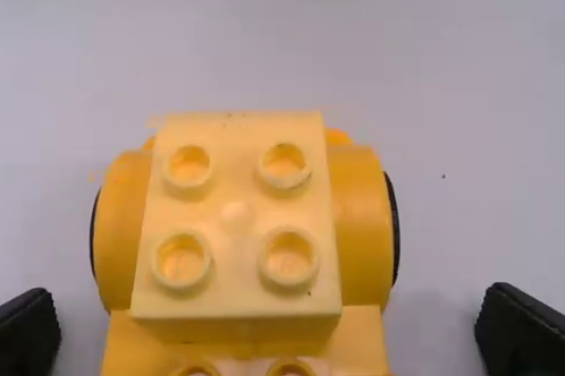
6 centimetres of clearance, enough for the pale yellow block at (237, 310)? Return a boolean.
True
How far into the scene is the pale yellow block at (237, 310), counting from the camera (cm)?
7 centimetres
